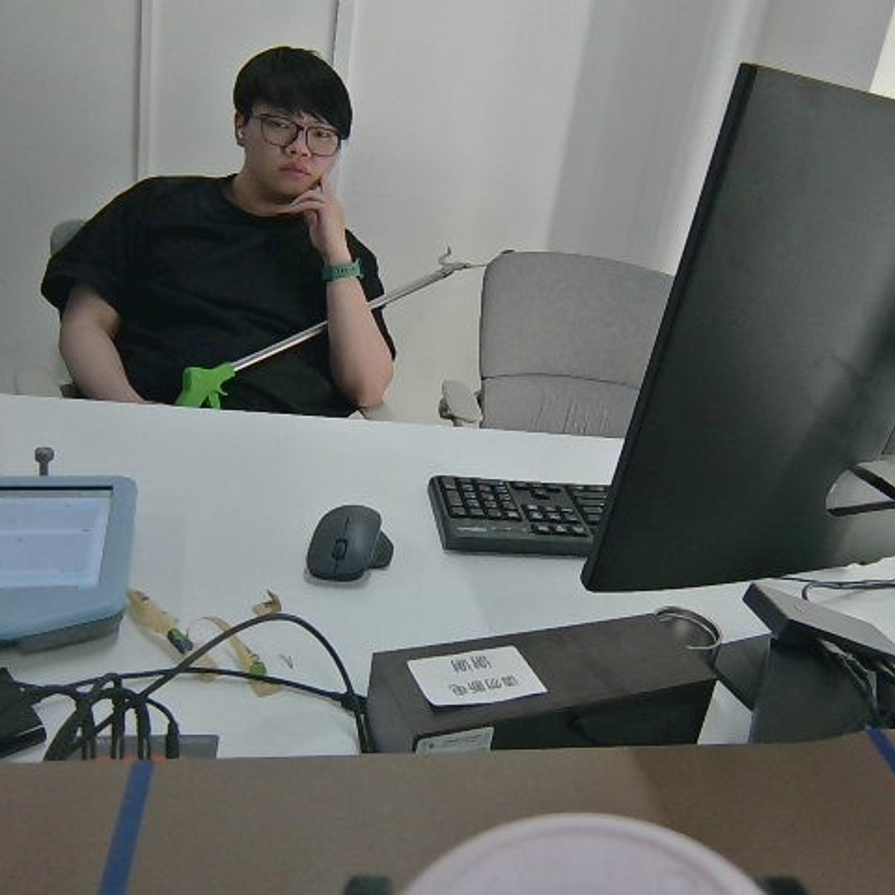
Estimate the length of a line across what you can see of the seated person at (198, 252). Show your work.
True span ~ 50.9 cm
Opposite edges: (43, 280), (346, 226)
Apparent span = sqrt((346 - 43)**2 + (280 - 226)**2) = 308 px
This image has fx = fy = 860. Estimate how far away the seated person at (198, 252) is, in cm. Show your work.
Distance from the camera = focal length * true span / apparent span = 860 * 50.9 / 308 = 142.1 cm
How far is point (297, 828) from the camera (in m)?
0.382
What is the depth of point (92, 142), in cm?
198.5
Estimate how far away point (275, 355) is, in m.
1.402
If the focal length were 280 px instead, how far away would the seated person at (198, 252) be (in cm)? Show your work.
Distance from the camera = focal length * true span / apparent span = 280 * 50.9 / 308 = 46.3 cm
